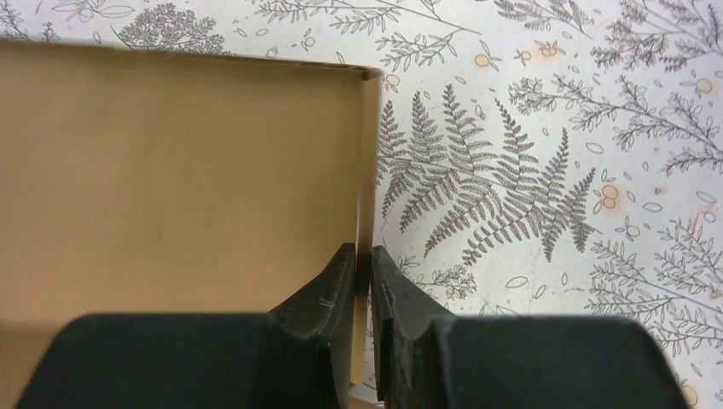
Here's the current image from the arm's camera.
Q: For this image, is the camera closer to point <255, 262> or not, when compared with point <575, 97>?
A: Yes.
Q: Give me the range from the camera to point <625, 145>. (Unit: inches) No need to be exact. Just the number.
A: 8
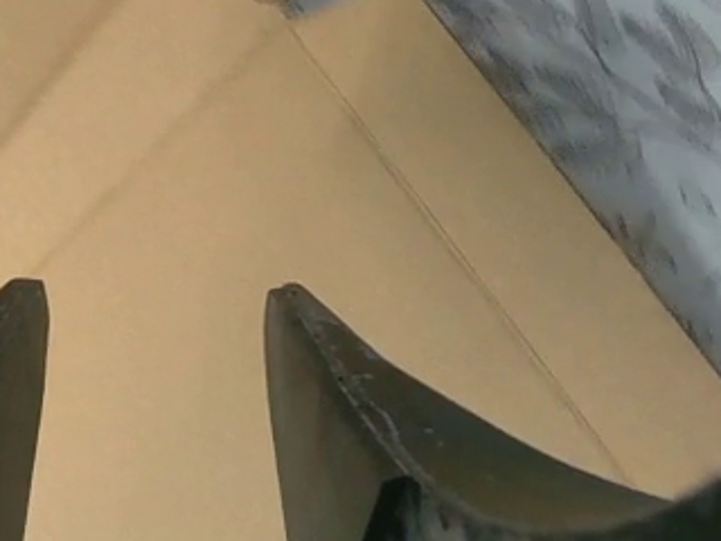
Q: For this image, is the camera closer to point <316, 352> or not, when compared with point <372, 52>?
A: Yes.
Q: Give me the range from the camera to point <140, 161>. (Unit: inches) No need to be exact. Just the number.
A: 9
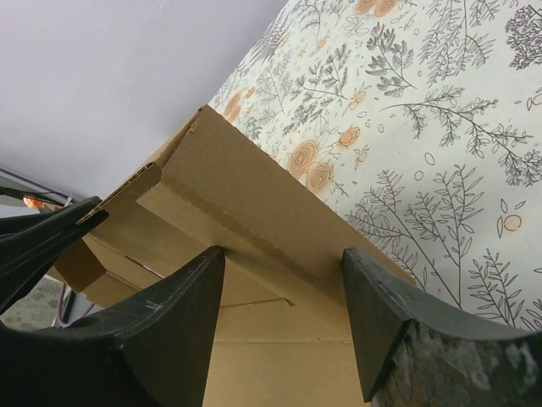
Q: For this image, is the camera closer to point <454, 152> or not, when compared with point <290, 228>?
A: No.
Q: Give me the range from the camera to point <318, 235>. (Unit: inches) No need to be exact. Just the number.
A: 6
